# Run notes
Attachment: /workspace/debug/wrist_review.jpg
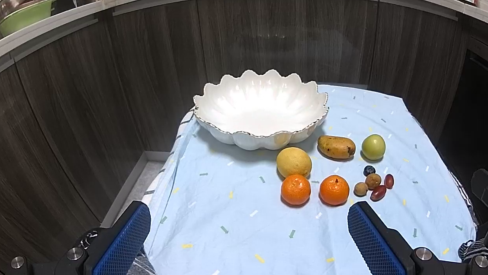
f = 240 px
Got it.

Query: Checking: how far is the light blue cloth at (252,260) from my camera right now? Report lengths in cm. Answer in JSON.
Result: {"estimate_cm": 27.8}
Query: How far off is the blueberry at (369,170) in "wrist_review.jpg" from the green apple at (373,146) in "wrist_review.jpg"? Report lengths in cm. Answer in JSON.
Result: {"estimate_cm": 4.6}
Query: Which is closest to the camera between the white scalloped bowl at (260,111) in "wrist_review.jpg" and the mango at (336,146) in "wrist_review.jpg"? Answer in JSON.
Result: {"estimate": "mango"}
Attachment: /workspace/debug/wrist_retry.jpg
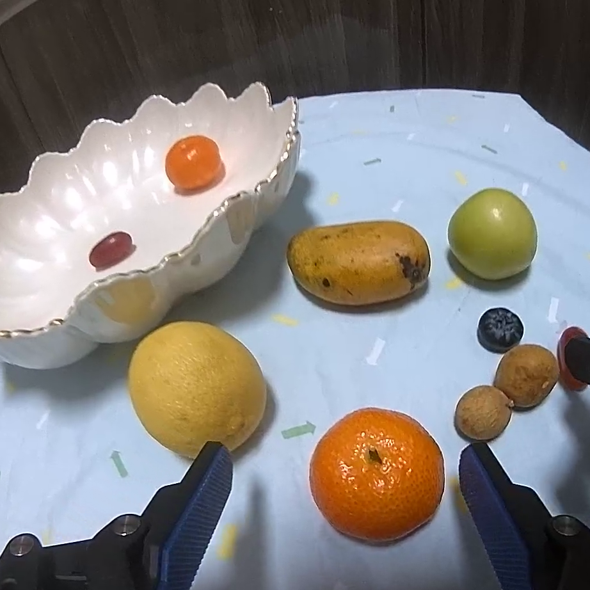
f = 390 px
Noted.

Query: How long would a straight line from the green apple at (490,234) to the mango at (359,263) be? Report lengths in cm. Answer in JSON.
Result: {"estimate_cm": 6.6}
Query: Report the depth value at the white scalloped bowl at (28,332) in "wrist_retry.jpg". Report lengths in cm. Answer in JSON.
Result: {"estimate_cm": 12.7}
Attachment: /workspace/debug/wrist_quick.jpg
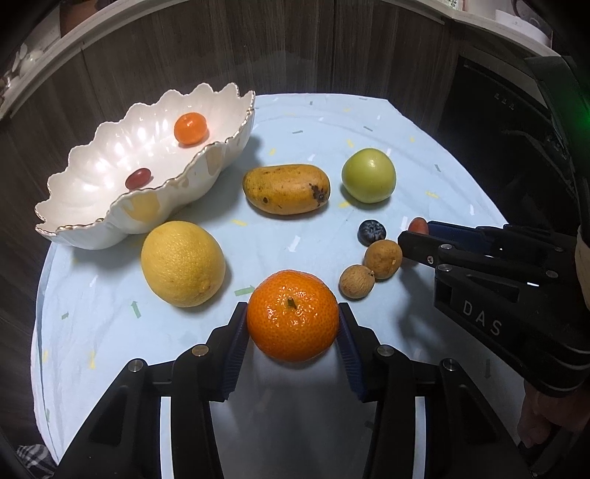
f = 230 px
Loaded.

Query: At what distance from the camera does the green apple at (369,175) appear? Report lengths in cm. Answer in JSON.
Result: {"estimate_cm": 16.5}
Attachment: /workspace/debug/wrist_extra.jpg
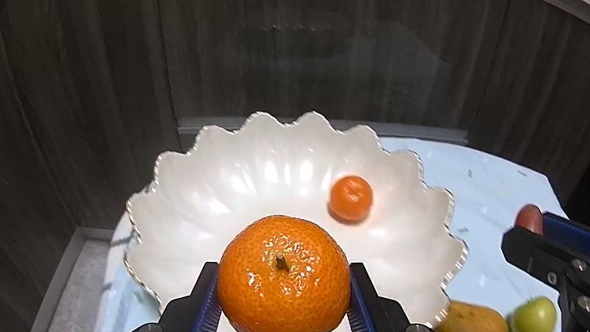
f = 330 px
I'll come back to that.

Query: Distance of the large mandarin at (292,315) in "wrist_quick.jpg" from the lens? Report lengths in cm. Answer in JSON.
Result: {"estimate_cm": 9.4}
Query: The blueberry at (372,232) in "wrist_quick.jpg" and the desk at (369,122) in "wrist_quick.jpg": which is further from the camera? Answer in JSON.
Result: {"estimate": "desk"}
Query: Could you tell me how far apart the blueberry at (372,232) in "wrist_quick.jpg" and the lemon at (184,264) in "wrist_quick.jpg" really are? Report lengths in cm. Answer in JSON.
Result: {"estimate_cm": 12.9}
